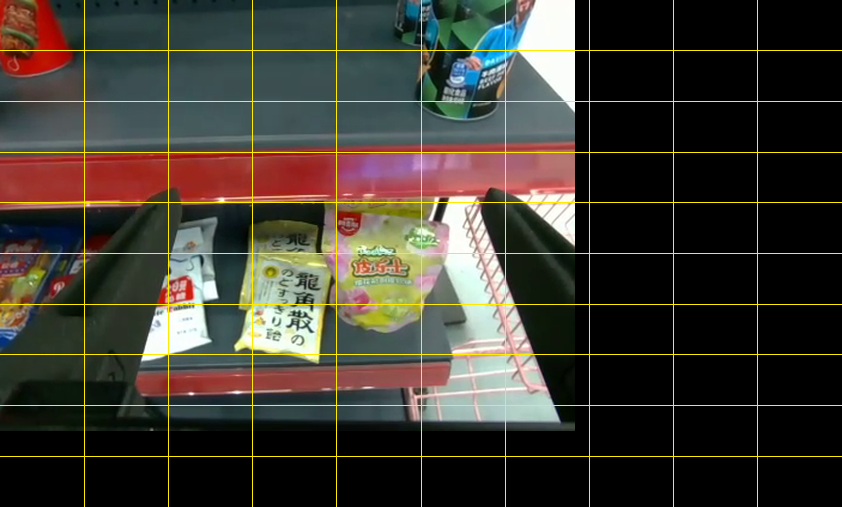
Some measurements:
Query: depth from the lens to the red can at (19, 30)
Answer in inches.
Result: 14.7 inches.
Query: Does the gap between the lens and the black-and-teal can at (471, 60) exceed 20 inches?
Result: No.
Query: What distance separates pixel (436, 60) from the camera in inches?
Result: 11.3 inches.
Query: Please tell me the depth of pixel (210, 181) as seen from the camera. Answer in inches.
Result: 11.9 inches.
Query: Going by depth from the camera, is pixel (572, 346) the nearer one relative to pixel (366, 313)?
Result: Yes.
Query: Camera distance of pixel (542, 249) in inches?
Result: 3.7 inches.
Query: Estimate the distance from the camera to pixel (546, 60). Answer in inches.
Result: 93.9 inches.
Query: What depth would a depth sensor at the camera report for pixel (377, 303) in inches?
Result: 23.6 inches.
